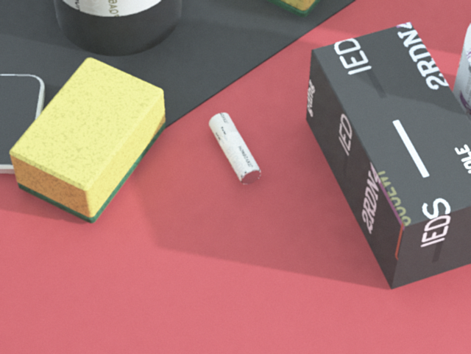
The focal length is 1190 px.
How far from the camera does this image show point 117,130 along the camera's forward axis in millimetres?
727

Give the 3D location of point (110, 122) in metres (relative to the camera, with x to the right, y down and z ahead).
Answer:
(-0.077, -0.033, 0.731)

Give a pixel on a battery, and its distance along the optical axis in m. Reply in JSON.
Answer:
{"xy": [235, 148], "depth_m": 0.753}

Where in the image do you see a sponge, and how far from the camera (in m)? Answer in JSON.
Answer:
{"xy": [89, 139], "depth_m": 0.723}

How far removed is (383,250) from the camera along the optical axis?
701mm

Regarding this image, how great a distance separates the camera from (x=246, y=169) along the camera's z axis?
744mm

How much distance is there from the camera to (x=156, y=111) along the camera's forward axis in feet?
2.460

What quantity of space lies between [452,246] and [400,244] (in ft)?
0.138

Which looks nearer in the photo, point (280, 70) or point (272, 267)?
point (272, 267)

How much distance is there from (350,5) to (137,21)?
0.514 feet

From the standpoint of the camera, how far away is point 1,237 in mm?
731

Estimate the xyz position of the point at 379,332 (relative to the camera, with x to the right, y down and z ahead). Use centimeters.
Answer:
(8.4, 9.0, 69.4)

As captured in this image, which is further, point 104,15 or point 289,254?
point 104,15

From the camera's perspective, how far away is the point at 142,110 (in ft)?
2.416

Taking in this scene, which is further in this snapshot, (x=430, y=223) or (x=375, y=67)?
(x=375, y=67)

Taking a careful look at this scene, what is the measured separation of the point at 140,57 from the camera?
2.665 feet

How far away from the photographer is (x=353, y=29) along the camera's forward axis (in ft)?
2.722

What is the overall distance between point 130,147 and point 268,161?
0.091 metres

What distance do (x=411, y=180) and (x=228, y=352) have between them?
5.66 inches
